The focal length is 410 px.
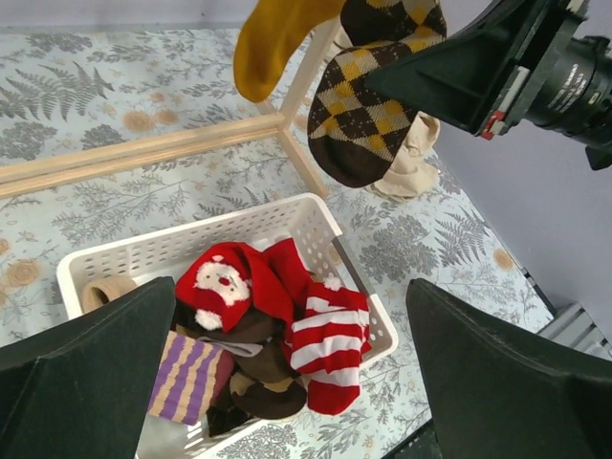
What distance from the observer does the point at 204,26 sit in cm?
71.3

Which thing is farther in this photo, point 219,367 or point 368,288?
point 368,288

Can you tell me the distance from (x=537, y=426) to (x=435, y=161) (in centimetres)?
74.9

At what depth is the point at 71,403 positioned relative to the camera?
8.0cm

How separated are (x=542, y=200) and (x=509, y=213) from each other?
0.223 ft

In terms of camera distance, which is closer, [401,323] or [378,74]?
[378,74]

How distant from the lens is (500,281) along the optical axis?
2.241 feet

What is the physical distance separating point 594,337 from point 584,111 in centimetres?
58.2

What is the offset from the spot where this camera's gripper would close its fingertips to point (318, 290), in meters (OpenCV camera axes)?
(0.019, 0.045, 0.291)

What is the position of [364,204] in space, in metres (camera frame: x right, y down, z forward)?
(0.092, -0.040, 0.650)

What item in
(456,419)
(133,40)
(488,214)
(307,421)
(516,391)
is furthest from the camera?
(488,214)

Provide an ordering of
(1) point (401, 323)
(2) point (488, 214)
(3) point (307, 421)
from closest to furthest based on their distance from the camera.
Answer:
(3) point (307, 421), (1) point (401, 323), (2) point (488, 214)

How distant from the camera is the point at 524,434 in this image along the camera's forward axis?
0.074m

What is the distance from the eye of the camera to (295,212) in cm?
52.2

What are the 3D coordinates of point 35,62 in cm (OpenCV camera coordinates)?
(-36.6, -22.6, 54.6)

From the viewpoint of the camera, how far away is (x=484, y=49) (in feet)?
0.910

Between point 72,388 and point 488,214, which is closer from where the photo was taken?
point 72,388

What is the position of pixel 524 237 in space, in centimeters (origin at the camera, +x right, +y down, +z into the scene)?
(41.0, 1.6, 77.5)

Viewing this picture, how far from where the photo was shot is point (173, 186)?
1.753 ft

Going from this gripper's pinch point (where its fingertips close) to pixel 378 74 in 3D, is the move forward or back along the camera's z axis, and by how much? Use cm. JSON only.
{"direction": "forward", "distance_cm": 14.2}

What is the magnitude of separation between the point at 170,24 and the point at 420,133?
1.535 feet

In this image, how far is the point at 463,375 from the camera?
10.1 centimetres

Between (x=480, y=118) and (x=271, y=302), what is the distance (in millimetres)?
264

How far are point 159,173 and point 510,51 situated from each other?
0.423 metres

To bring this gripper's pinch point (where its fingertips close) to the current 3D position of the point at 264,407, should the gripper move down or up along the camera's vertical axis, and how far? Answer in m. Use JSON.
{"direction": "down", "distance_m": 0.137}

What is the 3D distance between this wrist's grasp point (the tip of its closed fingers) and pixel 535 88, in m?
0.222

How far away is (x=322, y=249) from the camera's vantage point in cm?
51.4
